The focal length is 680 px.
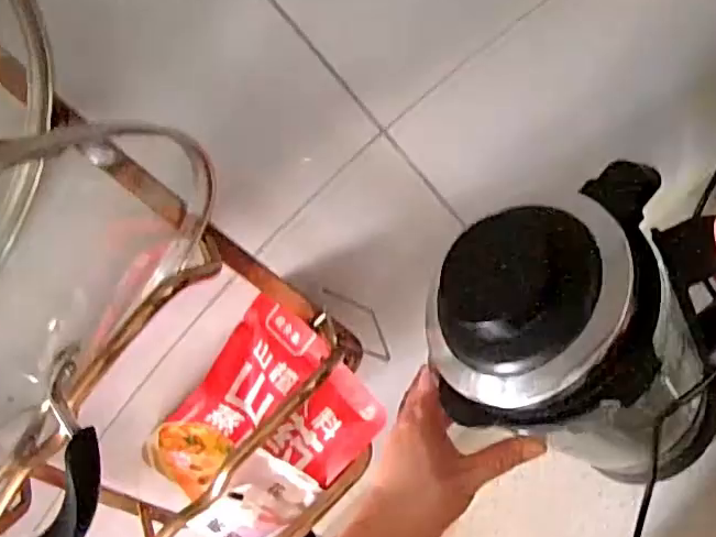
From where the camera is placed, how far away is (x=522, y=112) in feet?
1.674

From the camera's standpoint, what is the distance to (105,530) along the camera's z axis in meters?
0.888

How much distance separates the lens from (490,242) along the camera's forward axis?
356 millimetres

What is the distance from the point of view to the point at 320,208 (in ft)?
1.527

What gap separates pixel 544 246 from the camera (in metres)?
0.345

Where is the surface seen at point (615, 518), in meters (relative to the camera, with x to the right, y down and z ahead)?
(0.221, 0.221, 0.538)

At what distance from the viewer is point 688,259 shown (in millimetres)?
387

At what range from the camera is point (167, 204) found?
0.382 m

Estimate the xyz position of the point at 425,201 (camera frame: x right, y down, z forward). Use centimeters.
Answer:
(4.8, -4.8, 49.0)

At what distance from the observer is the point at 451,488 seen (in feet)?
1.281

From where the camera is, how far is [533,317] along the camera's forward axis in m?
0.340
